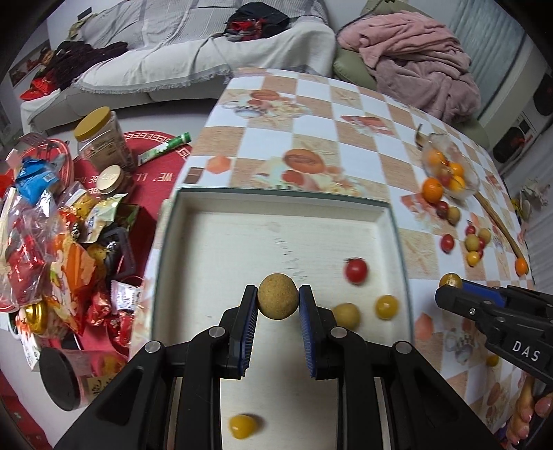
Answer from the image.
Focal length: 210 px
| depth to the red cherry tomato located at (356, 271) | 17.5 cm |
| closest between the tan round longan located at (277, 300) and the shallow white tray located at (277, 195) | the tan round longan |
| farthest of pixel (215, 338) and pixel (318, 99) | pixel (318, 99) |
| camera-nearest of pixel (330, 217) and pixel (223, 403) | pixel (223, 403) |
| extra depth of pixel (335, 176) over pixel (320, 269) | 5.7 cm |
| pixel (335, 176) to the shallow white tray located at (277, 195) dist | 10.0 cm |
